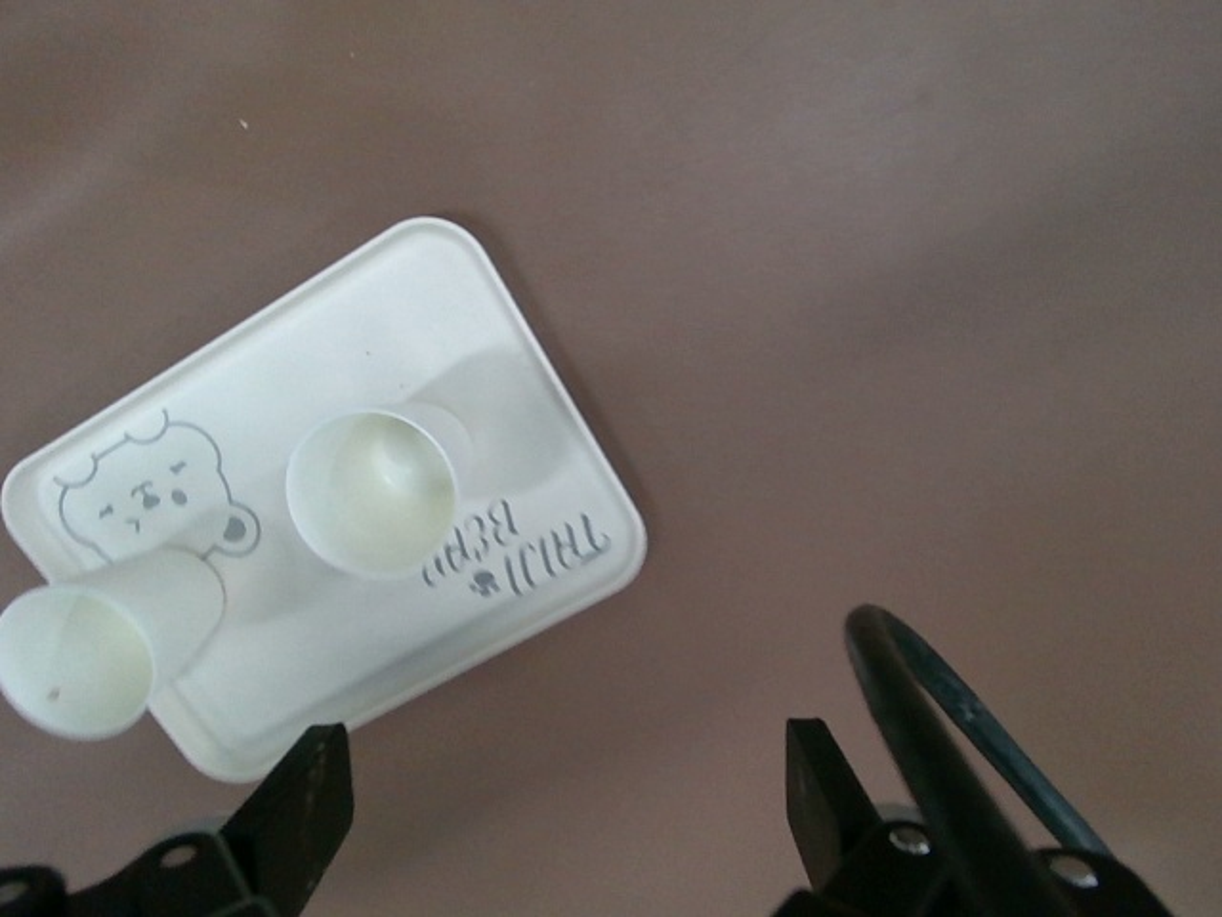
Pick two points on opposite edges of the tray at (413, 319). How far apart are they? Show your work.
Actual span ≈ 22.4 cm
Edge pixels: (216, 340), (425, 689)
Span in the image = √((425 - 216)² + (689 - 340)²) = 407 px
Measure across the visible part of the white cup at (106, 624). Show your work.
Actual span ≈ 6.9 cm
Edge pixels: (90, 572), (136, 716)
Span in the image = √((136 - 90)² + (716 - 572)²) = 151 px
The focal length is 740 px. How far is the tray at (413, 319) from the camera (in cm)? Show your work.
Distance from the camera = focal length × actual span / span in the image = 740 × 22.4 / 407 = 40.7 cm
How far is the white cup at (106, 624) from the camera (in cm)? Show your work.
Distance from the camera = focal length × actual span / span in the image = 740 × 6.9 / 151 = 33.8 cm
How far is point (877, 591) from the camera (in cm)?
41.4
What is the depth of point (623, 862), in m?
0.459
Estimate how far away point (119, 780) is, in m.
0.452
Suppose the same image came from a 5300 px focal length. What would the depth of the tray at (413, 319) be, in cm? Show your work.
Distance from the camera = focal length × actual span / span in the image = 5300 × 22.4 / 407 = 291.7 cm
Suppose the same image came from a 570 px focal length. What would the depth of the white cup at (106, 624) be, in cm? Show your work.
Distance from the camera = focal length × actual span / span in the image = 570 × 6.9 / 151 = 26.0 cm
